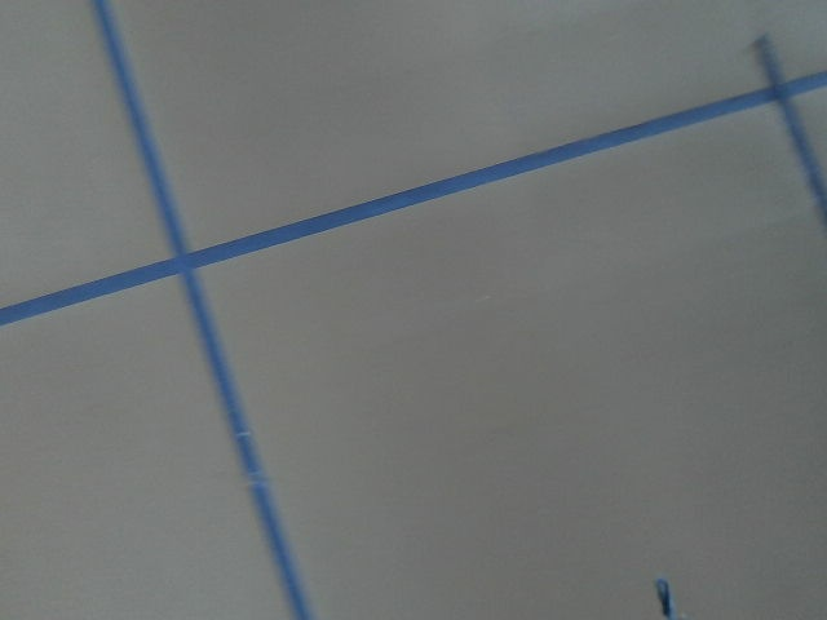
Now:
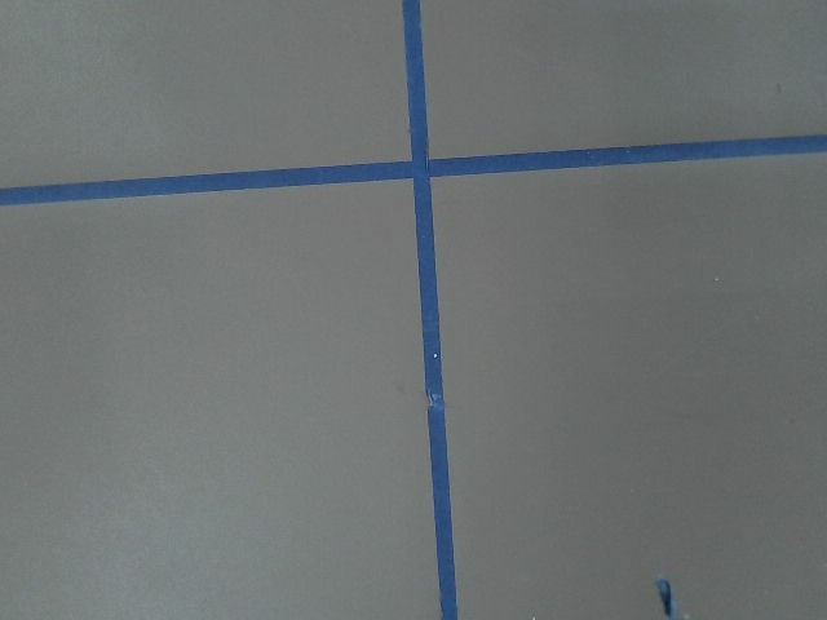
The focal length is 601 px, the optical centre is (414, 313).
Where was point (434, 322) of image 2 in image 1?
[235, 401]
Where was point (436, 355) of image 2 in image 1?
[246, 433]
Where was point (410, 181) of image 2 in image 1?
[176, 277]
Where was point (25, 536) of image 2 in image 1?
out of view
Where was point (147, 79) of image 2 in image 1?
out of view
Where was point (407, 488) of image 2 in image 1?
[253, 573]
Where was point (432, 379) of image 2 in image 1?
[248, 457]
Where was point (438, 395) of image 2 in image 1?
[258, 472]
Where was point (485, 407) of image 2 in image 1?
[306, 469]
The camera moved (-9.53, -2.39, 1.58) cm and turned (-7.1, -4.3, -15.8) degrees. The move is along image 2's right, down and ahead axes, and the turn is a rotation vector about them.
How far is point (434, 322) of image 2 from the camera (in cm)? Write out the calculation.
Match in image 1: (235, 401)
Lens distortion: small
Corrected for the turn = (235, 401) rotated by (7.1, 4.3, 15.8) degrees = (277, 281)
Parallax in x = 277 - 434 = -157 px
Pixels from centre = 277 - 414 = -137 px
Depth = (focal length * move right - pixels from centre * move ahead) / parallax = (601 * (-9.53) - (-137) * 1.58) / (-157) = (-5727.53 - (-216.46)) / (-157) = -5511.07 / (-157) = 35.1 cm
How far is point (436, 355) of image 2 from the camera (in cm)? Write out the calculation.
Match in image 1: (246, 433)
Lens distortion: small
Corrected for the turn = (246, 433) rotated by (7.1, 4.3, 15.8) degrees = (280, 314)
Parallax in x = 280 - 436 = -156 px
Pixels from centre = 280 - 414 = -134 px
Depth = (focal length * move right - pixels from centre * move ahead) / parallax = (601 * (-9.53) - (-134) * 1.58) / (-156) = (-5727.53 - (-211.72)) / (-156) = -5515.81 / (-156) = 35.4 cm
